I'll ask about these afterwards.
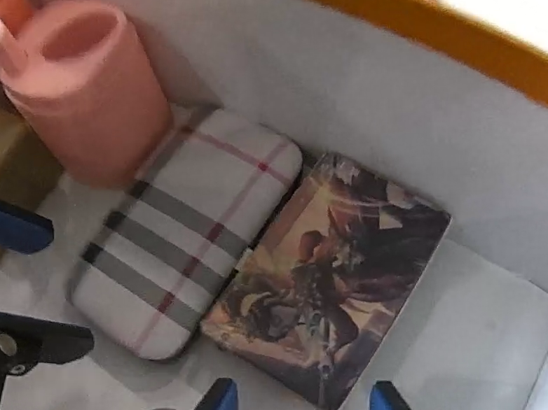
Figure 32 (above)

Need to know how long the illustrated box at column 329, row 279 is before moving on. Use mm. 86 mm
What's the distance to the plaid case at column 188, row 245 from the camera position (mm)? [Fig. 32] 196 mm
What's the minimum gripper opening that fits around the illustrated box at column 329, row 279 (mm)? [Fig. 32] 58 mm
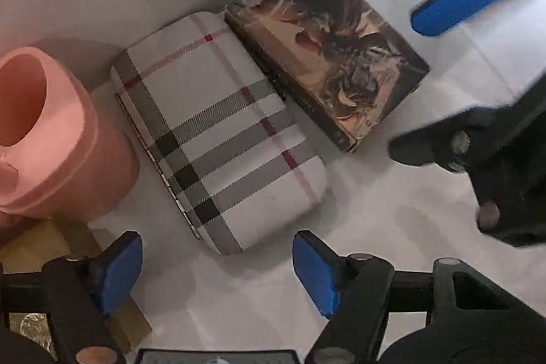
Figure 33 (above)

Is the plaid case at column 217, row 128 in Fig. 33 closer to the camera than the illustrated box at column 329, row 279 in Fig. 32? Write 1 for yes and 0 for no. 1
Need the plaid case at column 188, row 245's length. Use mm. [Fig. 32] 104 mm
